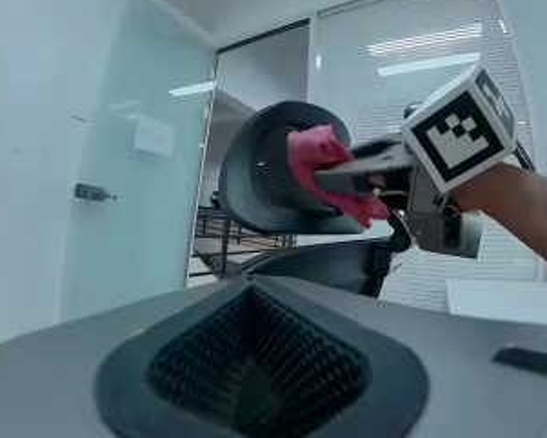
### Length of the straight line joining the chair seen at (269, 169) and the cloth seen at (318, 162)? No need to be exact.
About 8 cm

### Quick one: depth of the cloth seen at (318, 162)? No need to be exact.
About 29 cm

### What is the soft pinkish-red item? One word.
Cloth

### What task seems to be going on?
A gripper seems to be wiping a chair with a cloth.

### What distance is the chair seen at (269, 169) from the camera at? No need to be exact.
About 34 cm

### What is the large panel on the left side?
It is a frosted glass door.

